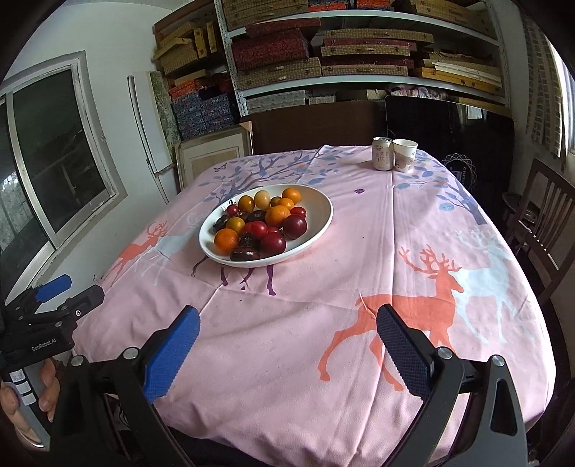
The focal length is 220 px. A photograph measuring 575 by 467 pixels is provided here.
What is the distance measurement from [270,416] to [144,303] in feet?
0.959

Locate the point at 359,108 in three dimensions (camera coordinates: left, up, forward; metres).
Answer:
(-0.420, 0.815, 1.094)

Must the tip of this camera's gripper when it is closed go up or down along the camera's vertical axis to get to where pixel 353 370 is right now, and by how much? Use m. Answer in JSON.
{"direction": "down", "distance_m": 0.093}

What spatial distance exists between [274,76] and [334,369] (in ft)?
4.809

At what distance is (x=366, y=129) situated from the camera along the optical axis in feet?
3.790

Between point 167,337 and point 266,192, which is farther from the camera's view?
point 266,192

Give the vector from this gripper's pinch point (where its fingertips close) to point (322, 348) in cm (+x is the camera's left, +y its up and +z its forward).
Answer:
(-3.7, -7.9, 9.9)

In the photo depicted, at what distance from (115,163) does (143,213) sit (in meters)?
0.423

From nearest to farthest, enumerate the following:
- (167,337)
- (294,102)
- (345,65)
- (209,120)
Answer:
(167,337), (345,65), (294,102), (209,120)

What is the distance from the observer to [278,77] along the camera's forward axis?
1.073 metres

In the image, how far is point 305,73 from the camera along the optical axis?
103.2cm

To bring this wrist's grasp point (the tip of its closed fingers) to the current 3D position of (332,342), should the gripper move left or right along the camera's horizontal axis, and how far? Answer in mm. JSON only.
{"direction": "right", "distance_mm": 48}

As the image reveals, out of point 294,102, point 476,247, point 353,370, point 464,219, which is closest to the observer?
point 353,370

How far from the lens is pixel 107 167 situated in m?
1.023

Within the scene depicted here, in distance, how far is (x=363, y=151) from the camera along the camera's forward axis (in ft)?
2.305

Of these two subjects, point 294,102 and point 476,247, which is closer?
point 476,247

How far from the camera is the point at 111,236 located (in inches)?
41.36

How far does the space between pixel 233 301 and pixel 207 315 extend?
0.044m

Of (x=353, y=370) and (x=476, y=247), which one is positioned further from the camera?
(x=476, y=247)

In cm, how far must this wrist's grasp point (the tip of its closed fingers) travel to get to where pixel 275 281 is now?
19.7

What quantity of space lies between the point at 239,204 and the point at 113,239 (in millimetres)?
1164

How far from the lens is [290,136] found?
1302mm

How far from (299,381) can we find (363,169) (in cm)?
57.1

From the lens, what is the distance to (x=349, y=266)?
0.321 metres

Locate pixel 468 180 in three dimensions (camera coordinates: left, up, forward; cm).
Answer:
(-114.4, 41.1, 102.8)

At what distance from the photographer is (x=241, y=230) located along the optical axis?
1.319 ft

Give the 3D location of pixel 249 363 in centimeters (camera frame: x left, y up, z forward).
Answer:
(4.5, -13.5, 22.4)
